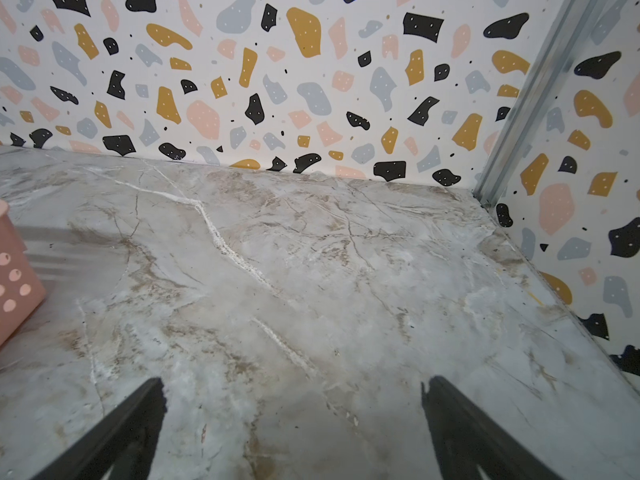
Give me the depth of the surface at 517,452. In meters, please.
The camera is 0.067m from the surface at 517,452.

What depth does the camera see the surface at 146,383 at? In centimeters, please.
8.2cm from the camera.

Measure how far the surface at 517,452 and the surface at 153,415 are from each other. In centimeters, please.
Close to 10.0cm.

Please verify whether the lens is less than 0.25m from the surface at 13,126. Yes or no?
No.

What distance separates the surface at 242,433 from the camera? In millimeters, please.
I'd say 167mm.

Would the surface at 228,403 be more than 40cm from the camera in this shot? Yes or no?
No.

